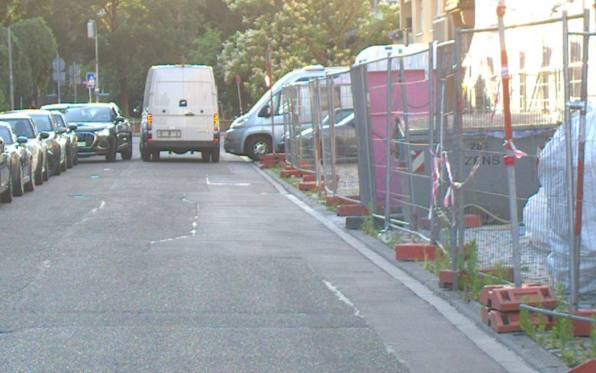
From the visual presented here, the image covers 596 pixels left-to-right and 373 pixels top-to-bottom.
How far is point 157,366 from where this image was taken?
13044 mm

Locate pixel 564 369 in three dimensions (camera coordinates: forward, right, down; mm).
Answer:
(12961, 1497, 1020)

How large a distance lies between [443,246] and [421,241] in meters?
3.53

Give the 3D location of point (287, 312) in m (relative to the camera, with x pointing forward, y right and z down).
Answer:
(16.31, -0.08, 0.89)

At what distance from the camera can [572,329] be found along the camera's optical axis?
14.4 m

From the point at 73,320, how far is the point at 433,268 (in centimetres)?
559

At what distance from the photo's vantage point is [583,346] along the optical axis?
1348cm

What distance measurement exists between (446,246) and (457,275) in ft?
6.14

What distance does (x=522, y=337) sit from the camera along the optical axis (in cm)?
1453

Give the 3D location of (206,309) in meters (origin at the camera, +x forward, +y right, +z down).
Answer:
(16.53, -0.67, 0.88)

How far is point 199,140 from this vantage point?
198 ft

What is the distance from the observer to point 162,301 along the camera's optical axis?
17.2 meters

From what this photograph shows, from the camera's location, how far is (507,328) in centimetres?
1500

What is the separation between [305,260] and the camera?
71.7ft

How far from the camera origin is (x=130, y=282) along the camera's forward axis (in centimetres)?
1881
